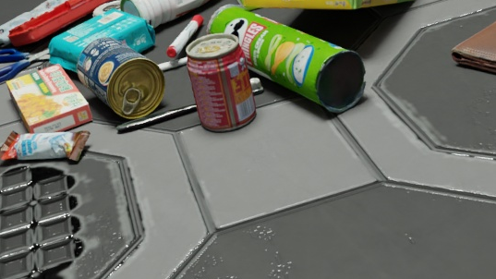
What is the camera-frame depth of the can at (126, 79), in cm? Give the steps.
Edges: (88, 44), (157, 107)
Physical span across the view ≈ 11.6 cm
Apparent span = √((157 − 88)² + (107 − 44)²) = 93 px
Focal length ≈ 850 px
Depth = focal length × physical span ÷ apparent span = 850 × 11.6 ÷ 93 = 106.0 cm
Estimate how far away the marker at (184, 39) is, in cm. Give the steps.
Edges: (202, 16), (168, 57)
Physical span across the view ≈ 7.4 cm
Apparent span = √((202 − 168)² + (57 − 16)²) = 53 px
Depth = focal length × physical span ÷ apparent span = 850 × 7.4 ÷ 53 = 118.7 cm
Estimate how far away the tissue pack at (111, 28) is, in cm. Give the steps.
Edges: (49, 54), (152, 26)
Physical span across the view ≈ 15.0 cm
Apparent span = √((152 − 49)² + (54 − 26)²) = 107 px
Depth = focal length × physical span ÷ apparent span = 850 × 15.0 ÷ 107 = 119.2 cm
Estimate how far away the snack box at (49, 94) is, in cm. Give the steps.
Edges: (38, 68), (64, 131)
Physical span across the view ≈ 8.7 cm
Apparent span = √((64 − 38)² + (131 − 68)²) = 68 px
Depth = focal length × physical span ÷ apparent span = 850 × 8.7 ÷ 68 = 108.7 cm
